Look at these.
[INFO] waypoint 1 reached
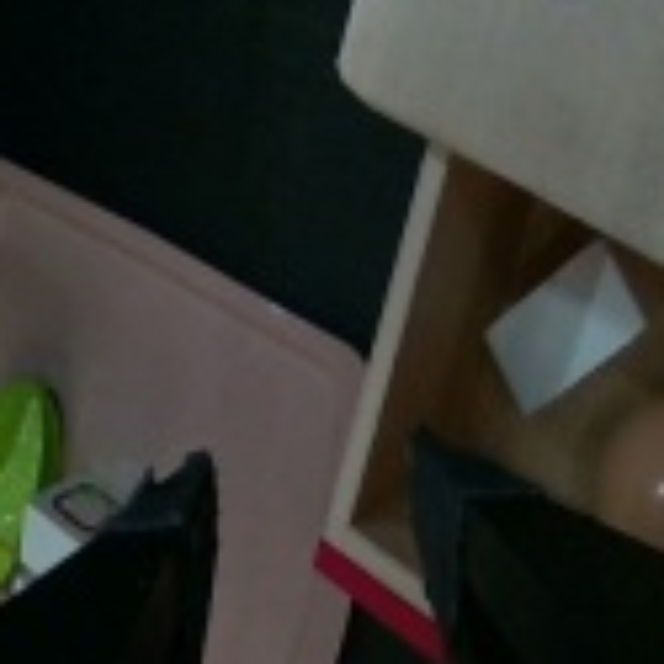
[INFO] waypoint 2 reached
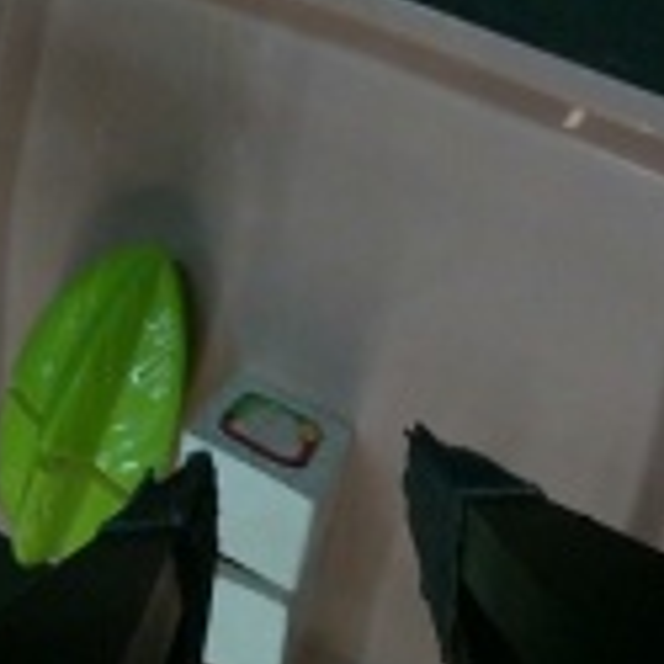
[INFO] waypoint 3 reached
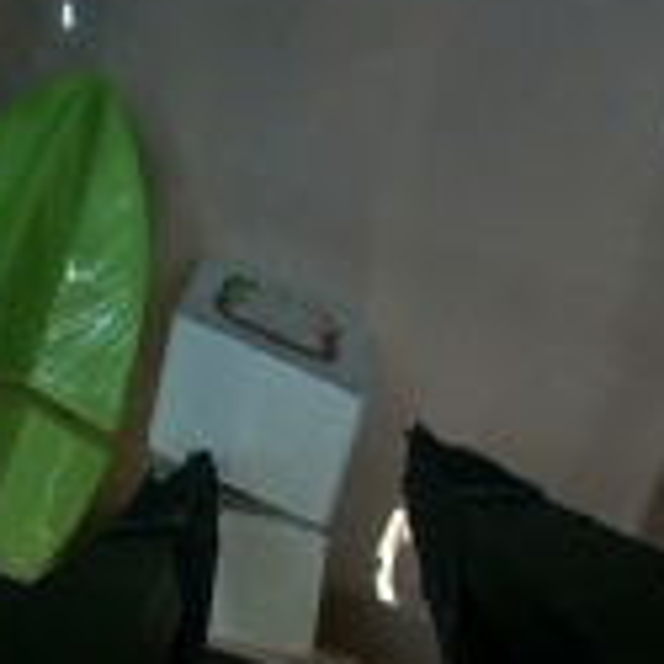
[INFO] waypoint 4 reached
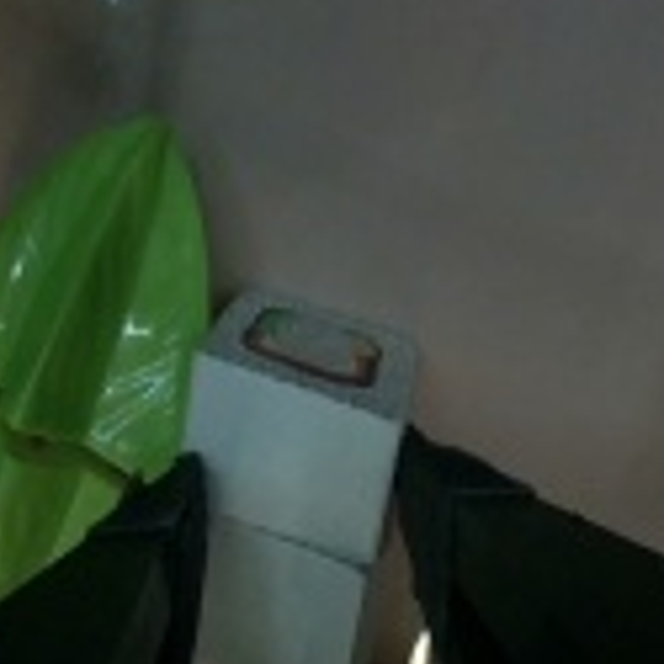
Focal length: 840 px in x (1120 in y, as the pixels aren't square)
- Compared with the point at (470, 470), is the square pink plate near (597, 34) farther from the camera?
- yes
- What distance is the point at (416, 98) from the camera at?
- 0.175m
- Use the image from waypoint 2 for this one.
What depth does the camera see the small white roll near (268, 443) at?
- 0.226m
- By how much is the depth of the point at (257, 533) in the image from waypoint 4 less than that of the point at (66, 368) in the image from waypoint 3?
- 0.032m
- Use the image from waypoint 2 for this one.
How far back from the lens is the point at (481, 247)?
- 0.228m
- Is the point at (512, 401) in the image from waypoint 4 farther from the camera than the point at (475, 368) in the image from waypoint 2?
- no
